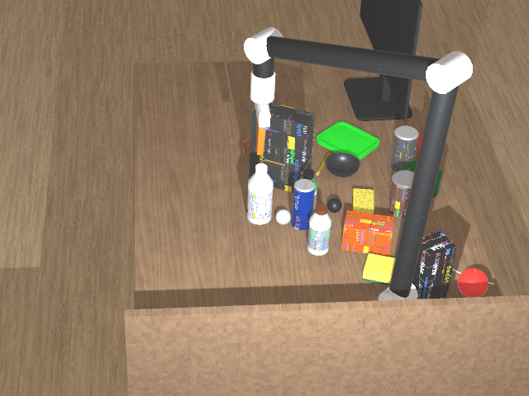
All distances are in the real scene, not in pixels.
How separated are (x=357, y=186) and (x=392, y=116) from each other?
0.344 m

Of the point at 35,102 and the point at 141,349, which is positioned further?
the point at 35,102

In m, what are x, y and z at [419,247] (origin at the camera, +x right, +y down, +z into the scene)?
(0.335, 0.106, 2.470)

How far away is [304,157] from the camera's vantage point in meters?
2.955

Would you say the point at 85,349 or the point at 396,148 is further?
the point at 85,349

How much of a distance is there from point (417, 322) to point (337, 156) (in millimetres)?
892

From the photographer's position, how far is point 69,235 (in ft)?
12.923

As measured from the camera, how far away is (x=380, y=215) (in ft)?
9.389

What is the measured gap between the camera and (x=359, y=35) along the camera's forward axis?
5082 millimetres

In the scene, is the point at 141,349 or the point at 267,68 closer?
the point at 141,349

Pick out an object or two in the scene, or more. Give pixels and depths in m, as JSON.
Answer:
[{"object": "bottle", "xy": [319, 231], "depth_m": 2.798}, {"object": "sponge", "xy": [363, 200], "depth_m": 2.980}]

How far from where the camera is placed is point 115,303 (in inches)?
145.10

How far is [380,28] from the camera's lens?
330.0 centimetres

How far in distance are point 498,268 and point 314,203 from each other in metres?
1.172

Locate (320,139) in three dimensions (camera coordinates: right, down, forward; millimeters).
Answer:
(157, -164, 3218)

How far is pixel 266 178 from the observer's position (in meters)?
2.863

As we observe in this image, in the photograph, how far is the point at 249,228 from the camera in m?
2.920

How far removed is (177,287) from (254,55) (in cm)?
60.4
